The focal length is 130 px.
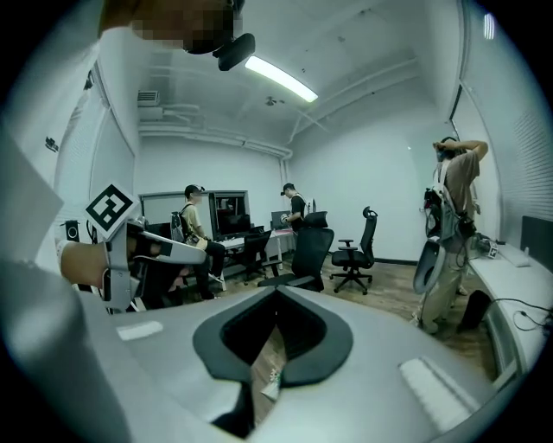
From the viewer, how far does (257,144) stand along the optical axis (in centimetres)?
276.0

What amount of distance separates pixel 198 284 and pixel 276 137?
3.830 m

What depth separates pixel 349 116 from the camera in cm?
215.6

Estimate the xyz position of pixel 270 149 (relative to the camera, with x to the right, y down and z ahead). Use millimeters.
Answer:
(-116, -1855, 3028)

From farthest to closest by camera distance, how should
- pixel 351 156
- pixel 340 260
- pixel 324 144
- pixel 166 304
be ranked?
1. pixel 324 144
2. pixel 351 156
3. pixel 340 260
4. pixel 166 304

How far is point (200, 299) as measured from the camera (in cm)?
169.2

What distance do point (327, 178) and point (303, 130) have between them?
158.7cm

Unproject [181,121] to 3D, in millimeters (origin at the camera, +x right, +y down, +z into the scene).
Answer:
(-1730, -1866, 1730)

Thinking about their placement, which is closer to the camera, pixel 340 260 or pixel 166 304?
pixel 166 304

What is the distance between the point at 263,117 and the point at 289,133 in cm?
99.0

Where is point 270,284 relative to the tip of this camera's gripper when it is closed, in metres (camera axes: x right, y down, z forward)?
(-0.041, 0.576, 1.181)

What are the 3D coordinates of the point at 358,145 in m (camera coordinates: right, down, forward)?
(1.688, -1.587, 2.195)

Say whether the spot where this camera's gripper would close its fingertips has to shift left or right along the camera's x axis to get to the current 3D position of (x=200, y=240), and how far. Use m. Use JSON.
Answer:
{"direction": "left", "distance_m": 0.999}

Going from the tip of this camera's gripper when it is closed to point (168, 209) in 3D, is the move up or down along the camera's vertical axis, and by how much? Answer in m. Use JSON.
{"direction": "up", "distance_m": 0.313}

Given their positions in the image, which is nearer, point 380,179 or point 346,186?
point 380,179

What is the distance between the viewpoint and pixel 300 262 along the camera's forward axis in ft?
4.659

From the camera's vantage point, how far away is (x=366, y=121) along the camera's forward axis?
1.926m

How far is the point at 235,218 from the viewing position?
253.0cm

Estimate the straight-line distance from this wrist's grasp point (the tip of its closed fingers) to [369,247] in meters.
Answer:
1.861

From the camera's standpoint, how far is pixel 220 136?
221.8cm

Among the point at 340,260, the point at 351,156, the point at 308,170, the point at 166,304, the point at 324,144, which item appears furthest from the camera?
the point at 308,170

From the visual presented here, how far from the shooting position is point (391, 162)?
1.775 m

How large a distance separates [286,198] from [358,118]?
8.572ft

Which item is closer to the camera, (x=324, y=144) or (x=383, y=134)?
(x=383, y=134)

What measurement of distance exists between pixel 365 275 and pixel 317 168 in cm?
256.0

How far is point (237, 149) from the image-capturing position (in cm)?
279.4

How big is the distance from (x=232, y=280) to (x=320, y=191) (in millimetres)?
2770
